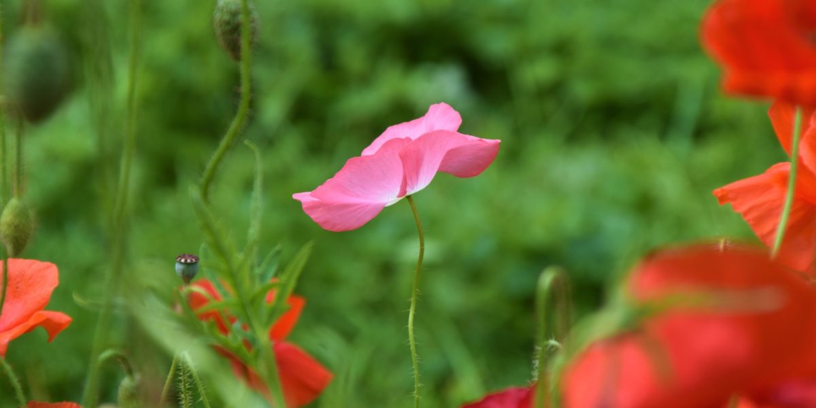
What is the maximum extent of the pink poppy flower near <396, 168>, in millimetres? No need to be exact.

Roughly 67 millimetres.

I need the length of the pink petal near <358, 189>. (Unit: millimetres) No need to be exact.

Roughly 40 millimetres.

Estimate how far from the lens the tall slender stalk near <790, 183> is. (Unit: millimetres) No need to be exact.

Roughly 454 millimetres.

